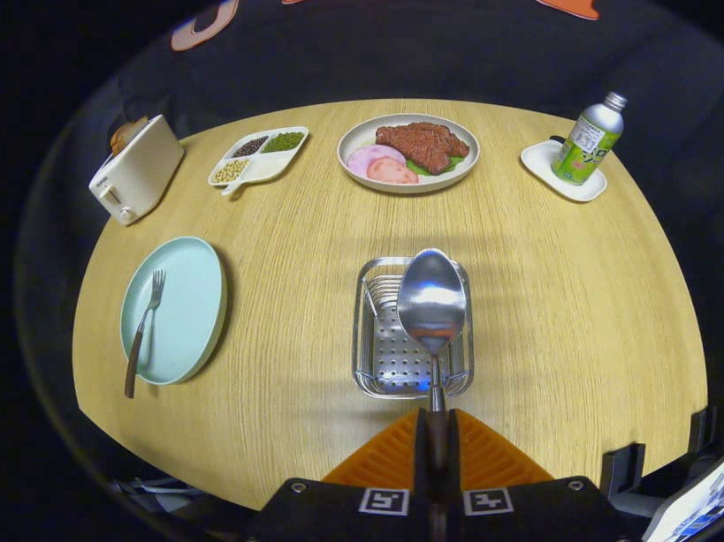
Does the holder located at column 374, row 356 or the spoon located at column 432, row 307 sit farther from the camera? holder
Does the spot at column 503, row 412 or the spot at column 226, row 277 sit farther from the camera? spot at column 226, row 277
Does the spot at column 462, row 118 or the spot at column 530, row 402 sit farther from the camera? spot at column 462, row 118
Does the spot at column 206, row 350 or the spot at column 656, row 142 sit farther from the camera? spot at column 656, row 142
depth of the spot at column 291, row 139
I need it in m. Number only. 0.478
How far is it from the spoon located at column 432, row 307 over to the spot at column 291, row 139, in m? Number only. 0.479
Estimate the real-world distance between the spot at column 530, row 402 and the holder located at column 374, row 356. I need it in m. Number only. 0.164
